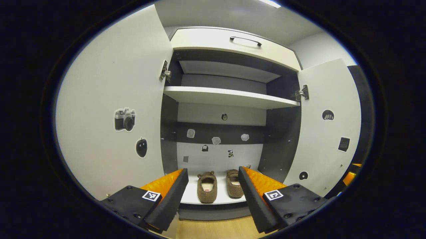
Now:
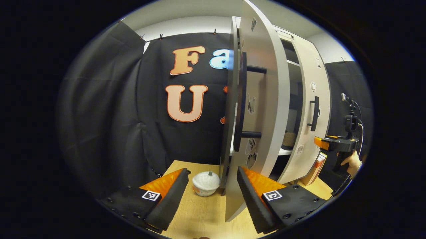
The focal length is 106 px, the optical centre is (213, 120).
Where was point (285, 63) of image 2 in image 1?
moved
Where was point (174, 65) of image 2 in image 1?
hidden
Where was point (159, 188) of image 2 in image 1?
on the gripper
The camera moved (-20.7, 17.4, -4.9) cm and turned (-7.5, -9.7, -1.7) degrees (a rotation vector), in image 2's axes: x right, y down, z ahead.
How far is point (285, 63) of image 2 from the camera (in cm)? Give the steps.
In image 1: it moved, so can't triangulate
Depth ~ 8.6 cm
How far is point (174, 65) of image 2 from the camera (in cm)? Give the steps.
In image 1: hidden, so can't triangulate
Depth ~ 69.3 cm
